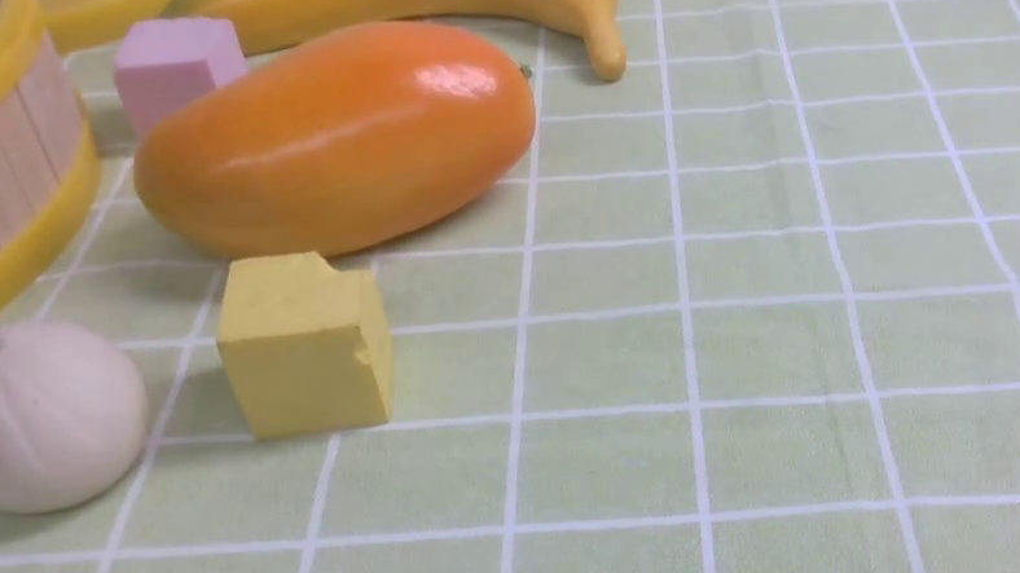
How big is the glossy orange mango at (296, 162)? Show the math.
Actual size ~ 12.0 cm
Endpoints: (158, 219), (521, 71)
Apparent size = sqrt((521 - 158)**2 + (219 - 71)**2) = 392 px
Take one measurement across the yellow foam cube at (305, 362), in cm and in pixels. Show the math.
Actual size ~ 4.7 cm
Endpoints: (293, 255), (314, 431)
Apparent size = sqrt((314 - 293)**2 + (431 - 255)**2) = 177 px
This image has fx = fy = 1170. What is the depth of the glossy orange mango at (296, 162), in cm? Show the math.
Depth = focal length * actual size / apparent size = 1170 * 12.0 / 392 = 35.8 cm
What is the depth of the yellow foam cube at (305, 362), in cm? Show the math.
Depth = focal length * actual size / apparent size = 1170 * 4.7 / 177 = 31.1 cm
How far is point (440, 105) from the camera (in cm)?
35.8
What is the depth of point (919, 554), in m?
0.278
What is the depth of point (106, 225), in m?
0.395
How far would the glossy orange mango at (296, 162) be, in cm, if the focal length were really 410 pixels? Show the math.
Depth = focal length * actual size / apparent size = 410 * 12.0 / 392 = 12.6 cm
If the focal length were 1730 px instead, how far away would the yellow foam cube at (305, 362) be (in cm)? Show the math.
Depth = focal length * actual size / apparent size = 1730 * 4.7 / 177 = 45.9 cm
